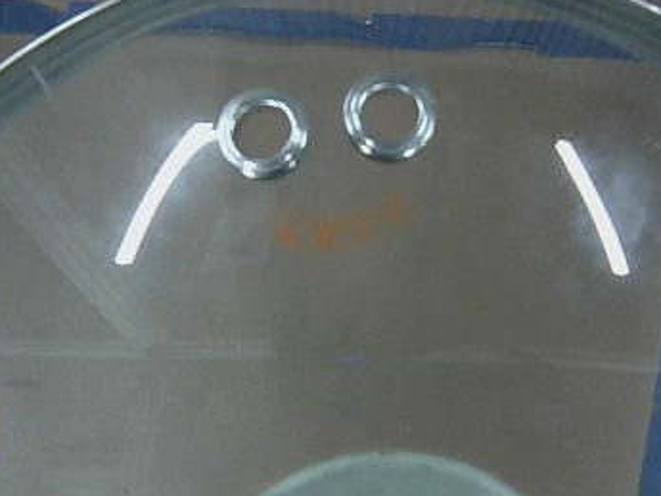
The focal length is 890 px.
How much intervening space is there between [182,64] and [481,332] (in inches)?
5.01

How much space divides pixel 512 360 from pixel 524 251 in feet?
0.123

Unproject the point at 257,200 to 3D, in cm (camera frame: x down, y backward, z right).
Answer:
(-1.5, -27.7, -2.3)

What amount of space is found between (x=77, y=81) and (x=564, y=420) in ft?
0.618

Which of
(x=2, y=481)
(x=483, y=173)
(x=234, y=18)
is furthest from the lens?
(x=2, y=481)

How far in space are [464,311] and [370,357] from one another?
0.034m

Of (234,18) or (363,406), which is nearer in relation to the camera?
(234,18)

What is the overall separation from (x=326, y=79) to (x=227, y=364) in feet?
0.324

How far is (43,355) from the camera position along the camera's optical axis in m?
0.286

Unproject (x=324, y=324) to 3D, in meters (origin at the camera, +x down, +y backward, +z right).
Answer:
(0.025, -0.292, -0.002)

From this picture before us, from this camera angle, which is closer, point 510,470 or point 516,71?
point 516,71

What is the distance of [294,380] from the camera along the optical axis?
11.65 inches

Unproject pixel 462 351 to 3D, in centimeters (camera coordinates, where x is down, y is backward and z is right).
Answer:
(3.4, -29.4, 4.4)

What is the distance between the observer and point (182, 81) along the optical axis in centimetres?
24.9

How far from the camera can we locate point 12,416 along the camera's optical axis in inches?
11.44

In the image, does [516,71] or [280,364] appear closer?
[516,71]

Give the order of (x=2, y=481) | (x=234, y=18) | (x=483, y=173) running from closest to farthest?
(x=234, y=18) → (x=483, y=173) → (x=2, y=481)

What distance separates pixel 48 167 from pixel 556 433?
0.605 feet

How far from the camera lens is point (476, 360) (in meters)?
0.294

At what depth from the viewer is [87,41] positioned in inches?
7.55

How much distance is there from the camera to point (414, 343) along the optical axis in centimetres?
29.4

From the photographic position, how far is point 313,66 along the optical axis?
0.259 meters

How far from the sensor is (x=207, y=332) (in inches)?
11.44
